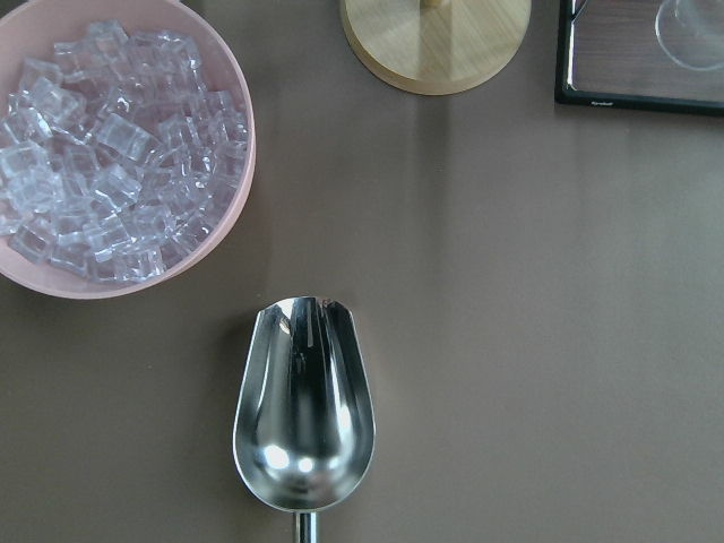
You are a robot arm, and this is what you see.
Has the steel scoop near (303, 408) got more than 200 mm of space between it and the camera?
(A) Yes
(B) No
A
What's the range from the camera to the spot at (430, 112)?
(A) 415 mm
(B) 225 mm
A
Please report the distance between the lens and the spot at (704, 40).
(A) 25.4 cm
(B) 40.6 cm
B
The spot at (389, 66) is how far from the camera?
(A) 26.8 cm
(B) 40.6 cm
B
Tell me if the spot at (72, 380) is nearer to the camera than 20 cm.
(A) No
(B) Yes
A
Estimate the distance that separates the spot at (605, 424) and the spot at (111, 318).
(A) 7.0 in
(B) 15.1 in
B
